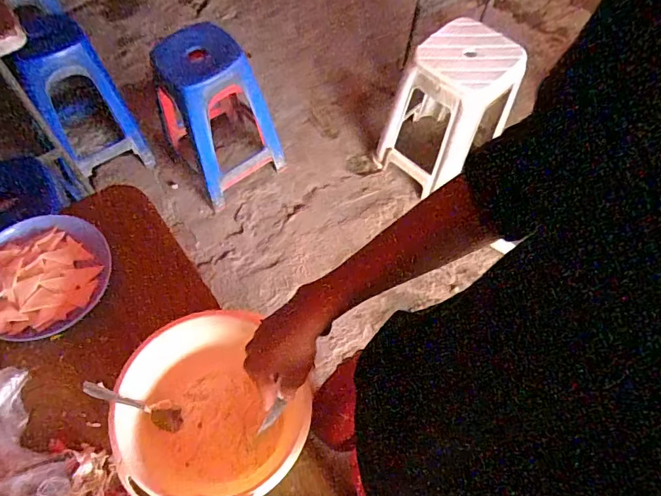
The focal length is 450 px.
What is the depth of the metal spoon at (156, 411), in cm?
58.4
